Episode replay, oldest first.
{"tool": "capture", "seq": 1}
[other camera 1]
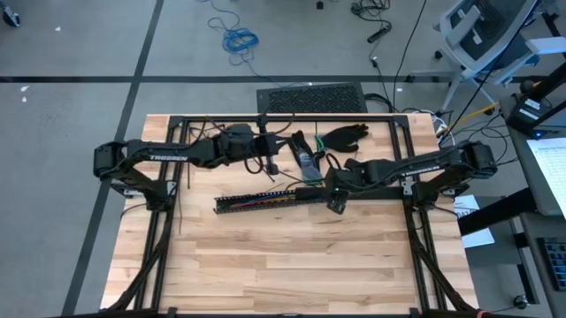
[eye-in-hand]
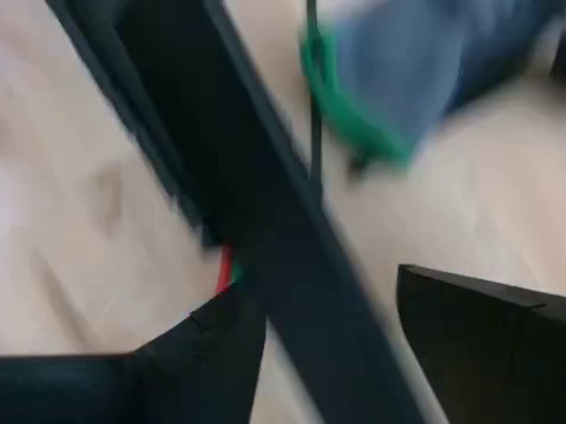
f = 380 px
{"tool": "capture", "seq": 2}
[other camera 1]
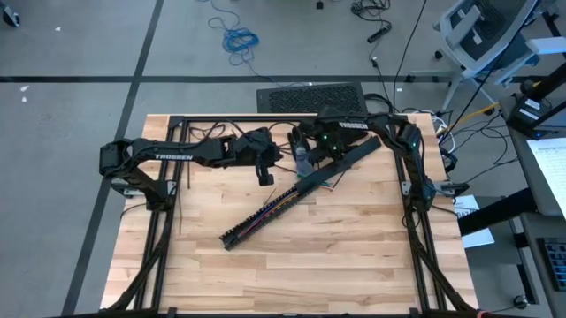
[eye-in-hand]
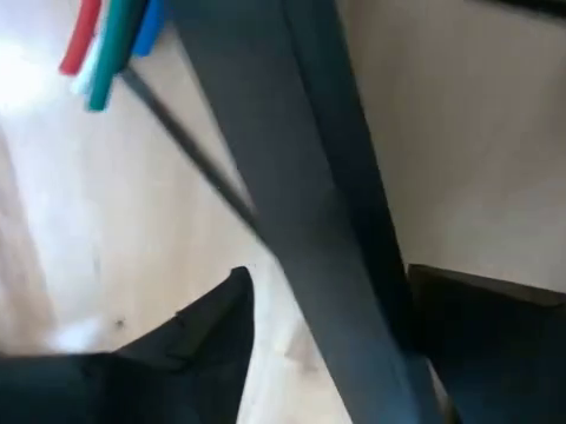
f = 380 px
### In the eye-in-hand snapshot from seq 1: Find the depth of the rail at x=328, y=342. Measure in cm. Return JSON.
{"result_cm": 15.0}

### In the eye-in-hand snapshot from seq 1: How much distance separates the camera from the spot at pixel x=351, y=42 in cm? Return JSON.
{"result_cm": 17.3}

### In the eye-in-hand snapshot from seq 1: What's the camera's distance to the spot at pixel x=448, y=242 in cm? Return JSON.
{"result_cm": 18.5}

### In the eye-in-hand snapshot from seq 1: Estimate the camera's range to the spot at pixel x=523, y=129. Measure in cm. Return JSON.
{"result_cm": 19.0}

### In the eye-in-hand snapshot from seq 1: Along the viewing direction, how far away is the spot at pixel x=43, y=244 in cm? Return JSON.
{"result_cm": 17.7}

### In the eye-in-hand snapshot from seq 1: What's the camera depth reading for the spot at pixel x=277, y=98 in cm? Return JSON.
{"result_cm": 18.5}

